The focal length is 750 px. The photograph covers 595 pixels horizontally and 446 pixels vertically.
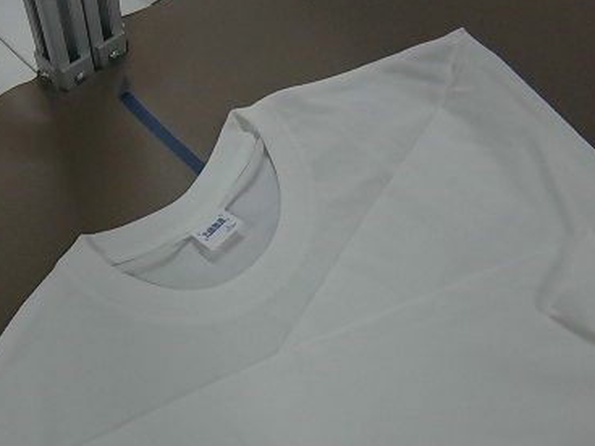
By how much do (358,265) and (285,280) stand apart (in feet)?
0.167

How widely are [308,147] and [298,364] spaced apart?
0.560ft

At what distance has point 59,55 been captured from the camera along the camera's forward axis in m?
0.533

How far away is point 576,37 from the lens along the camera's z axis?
646 mm

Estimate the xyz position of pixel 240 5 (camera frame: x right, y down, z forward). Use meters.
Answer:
(-0.048, -0.182, 0.633)

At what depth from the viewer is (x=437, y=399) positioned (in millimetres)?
467

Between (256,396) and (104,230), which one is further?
(104,230)

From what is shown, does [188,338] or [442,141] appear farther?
[442,141]

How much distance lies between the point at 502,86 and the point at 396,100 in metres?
0.086

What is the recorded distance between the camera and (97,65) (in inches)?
22.45

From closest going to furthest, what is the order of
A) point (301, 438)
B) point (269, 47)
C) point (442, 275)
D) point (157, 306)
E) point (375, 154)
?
point (301, 438), point (157, 306), point (442, 275), point (375, 154), point (269, 47)

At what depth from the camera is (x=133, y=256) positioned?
1.642ft

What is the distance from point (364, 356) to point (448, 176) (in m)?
0.157

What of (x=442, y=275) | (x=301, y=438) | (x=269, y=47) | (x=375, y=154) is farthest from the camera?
(x=269, y=47)

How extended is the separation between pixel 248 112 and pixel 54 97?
148mm

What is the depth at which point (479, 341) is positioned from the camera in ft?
1.608

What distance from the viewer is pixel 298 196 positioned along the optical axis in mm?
538

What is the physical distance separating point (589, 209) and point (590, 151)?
0.177 feet

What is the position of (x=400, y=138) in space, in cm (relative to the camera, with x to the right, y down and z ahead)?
(7.6, -6.3, 57.4)

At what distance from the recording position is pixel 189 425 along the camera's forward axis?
44.3cm

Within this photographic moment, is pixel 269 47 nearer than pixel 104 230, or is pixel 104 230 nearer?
pixel 104 230

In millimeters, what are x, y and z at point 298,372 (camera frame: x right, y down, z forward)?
(0, 93, 468)

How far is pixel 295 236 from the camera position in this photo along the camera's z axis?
1.706ft
